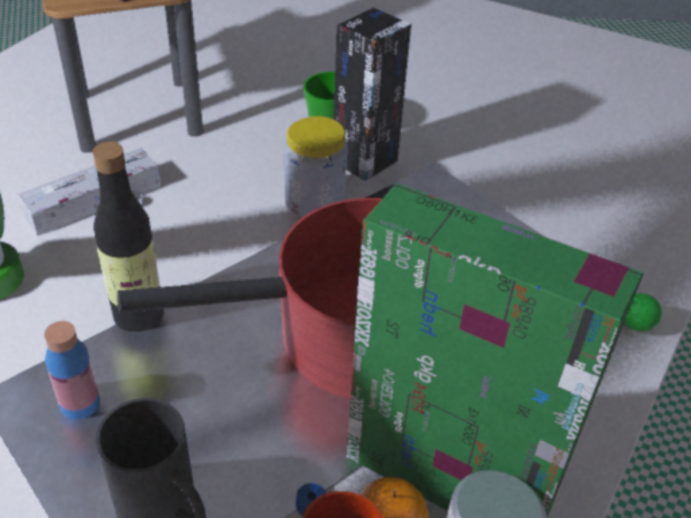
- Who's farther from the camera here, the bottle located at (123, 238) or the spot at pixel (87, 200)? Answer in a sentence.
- I'd go with the spot at pixel (87, 200).
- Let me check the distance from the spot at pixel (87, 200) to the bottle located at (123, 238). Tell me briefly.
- About 25.9 cm.
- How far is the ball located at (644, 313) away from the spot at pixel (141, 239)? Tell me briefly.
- 55.0 cm
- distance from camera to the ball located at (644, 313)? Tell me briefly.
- 94.6 cm or so.
